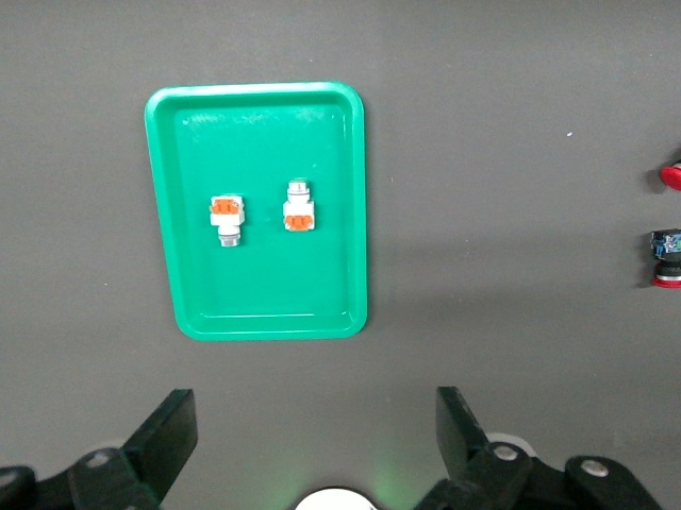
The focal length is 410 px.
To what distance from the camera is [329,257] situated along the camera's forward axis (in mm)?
567

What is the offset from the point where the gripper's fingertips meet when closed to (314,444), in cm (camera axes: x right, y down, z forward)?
(-3.6, 23.4, 49.1)

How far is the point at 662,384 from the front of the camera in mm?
621

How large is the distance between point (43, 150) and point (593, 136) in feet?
2.324

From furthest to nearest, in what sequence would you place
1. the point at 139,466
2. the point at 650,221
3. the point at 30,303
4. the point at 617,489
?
the point at 30,303 → the point at 650,221 → the point at 139,466 → the point at 617,489

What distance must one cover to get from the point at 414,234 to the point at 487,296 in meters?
0.142

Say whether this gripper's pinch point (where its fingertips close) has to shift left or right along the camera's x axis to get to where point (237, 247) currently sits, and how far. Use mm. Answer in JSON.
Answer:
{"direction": "left", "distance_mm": 134}

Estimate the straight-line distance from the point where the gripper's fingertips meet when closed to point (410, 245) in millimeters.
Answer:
420

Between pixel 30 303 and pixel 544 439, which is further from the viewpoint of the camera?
pixel 544 439

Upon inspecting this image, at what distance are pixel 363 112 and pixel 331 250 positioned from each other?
18.4cm

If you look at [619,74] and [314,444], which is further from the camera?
[314,444]

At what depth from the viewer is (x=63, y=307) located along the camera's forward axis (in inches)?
23.30

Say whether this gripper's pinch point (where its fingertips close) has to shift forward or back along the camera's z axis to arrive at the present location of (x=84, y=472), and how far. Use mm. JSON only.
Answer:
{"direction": "back", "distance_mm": 64}

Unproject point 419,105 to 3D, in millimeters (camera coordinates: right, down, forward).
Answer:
(95, -192, 513)

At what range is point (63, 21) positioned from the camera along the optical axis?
0.489 m

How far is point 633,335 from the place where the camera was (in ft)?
1.965

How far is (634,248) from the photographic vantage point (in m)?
0.562

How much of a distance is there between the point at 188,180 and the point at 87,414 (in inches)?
16.36

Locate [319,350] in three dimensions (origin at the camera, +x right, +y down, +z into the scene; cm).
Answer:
(-3.5, 13.4, 60.9)

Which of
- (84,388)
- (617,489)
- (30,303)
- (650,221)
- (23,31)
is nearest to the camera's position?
(617,489)

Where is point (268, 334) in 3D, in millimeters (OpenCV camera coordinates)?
(-104, 104, 573)

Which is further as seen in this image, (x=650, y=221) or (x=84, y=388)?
(x=84, y=388)

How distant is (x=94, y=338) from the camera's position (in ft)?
1.986

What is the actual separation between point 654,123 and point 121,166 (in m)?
0.686

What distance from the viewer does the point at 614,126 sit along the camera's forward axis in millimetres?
518

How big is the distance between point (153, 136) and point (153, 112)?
2.8 cm

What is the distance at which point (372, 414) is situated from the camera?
2.097 feet
